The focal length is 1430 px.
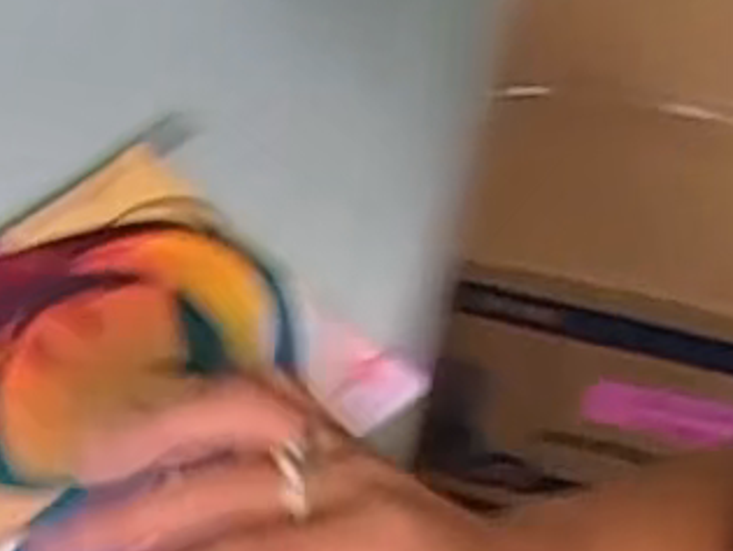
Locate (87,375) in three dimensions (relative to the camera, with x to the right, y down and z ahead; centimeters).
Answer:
(-9.1, 3.3, 46.0)

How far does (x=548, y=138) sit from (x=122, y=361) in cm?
62.4

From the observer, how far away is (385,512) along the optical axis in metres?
0.350

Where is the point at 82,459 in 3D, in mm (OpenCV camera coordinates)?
(-88, 57, 438)

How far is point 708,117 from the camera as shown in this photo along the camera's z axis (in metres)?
1.115

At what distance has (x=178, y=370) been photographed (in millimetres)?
465

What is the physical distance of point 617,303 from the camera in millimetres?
968

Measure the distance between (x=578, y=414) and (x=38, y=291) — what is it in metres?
0.655

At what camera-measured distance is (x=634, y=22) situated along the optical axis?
1.162 metres

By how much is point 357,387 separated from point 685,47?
760 millimetres

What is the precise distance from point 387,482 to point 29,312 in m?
0.169

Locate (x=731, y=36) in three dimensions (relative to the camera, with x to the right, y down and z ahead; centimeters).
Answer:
(28.8, -19.0, 116.7)

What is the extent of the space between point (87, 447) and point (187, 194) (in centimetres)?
11.8

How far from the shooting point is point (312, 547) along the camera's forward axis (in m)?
0.338

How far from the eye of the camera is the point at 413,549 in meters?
0.353

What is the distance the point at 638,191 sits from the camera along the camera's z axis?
39.14 inches

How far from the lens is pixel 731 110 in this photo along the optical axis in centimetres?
114.9
